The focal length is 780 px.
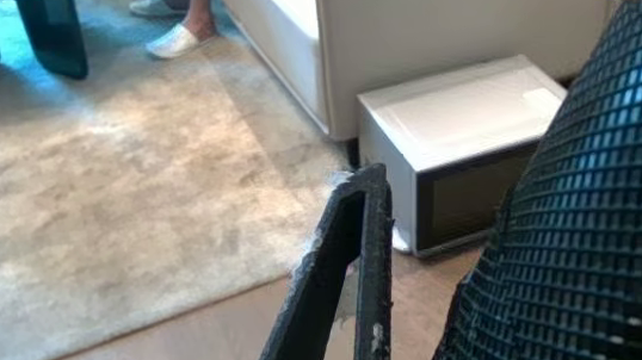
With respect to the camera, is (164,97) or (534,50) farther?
(164,97)

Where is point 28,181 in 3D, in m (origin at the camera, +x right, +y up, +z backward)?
(-0.764, -0.008, -2.102)

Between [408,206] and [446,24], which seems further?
[446,24]

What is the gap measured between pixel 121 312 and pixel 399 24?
891 mm

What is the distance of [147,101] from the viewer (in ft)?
7.875

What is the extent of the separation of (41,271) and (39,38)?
87.1 centimetres

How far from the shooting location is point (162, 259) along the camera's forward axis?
182.8 cm

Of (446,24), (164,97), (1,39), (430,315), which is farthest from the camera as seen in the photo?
(1,39)

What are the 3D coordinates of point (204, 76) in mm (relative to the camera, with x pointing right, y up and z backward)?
(-361, 325, -2497)

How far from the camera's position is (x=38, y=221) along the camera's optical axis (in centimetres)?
197.3

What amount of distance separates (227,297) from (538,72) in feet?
2.994

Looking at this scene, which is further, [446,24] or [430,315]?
[446,24]

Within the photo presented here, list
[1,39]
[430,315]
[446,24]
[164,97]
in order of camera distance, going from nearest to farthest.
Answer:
[430,315], [446,24], [164,97], [1,39]

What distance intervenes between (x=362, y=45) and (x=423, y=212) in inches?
16.16

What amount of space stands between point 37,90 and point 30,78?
3.17 inches

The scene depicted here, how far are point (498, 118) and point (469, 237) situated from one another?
27.9 centimetres

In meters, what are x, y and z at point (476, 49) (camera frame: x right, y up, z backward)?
(0.387, 0.323, -1.882)

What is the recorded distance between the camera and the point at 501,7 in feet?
6.036

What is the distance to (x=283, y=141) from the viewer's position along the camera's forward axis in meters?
2.188

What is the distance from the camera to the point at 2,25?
9.082ft

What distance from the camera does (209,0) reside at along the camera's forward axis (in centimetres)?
247.2

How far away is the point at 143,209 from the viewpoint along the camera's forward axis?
1.984m

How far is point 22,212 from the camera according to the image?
200.2 cm
